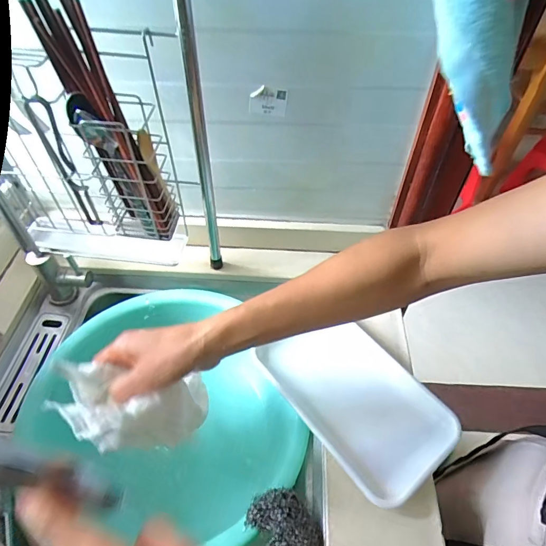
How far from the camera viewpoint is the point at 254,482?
550mm

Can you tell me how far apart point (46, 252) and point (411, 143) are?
0.497 metres

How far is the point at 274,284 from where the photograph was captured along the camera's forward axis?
1.946 ft

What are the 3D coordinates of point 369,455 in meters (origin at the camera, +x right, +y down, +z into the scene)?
(0.105, 0.198, 0.420)

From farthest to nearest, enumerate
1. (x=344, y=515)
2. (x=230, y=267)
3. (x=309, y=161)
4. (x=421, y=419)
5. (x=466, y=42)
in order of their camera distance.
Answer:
1. (x=230, y=267)
2. (x=309, y=161)
3. (x=421, y=419)
4. (x=344, y=515)
5. (x=466, y=42)

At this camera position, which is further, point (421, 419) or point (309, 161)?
point (309, 161)

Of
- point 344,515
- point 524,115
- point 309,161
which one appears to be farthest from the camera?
point 524,115

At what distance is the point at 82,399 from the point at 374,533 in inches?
12.20

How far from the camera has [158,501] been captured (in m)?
0.448

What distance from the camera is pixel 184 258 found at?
61.8cm

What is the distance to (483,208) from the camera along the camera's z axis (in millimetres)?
290

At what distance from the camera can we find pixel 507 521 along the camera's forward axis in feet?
1.219

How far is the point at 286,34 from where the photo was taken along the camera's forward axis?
0.399 metres

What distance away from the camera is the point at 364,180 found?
53.2 cm

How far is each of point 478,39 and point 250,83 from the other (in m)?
0.251

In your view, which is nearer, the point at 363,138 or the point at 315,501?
the point at 315,501

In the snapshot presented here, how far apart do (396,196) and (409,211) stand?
30 mm

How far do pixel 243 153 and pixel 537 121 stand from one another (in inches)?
76.88

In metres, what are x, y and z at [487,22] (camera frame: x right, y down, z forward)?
(0.136, -0.159, 0.245)

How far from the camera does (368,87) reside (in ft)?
1.435

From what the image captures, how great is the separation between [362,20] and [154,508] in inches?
22.28

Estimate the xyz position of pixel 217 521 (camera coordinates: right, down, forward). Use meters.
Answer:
(-0.071, 0.320, 0.497)

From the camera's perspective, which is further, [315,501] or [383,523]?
[315,501]
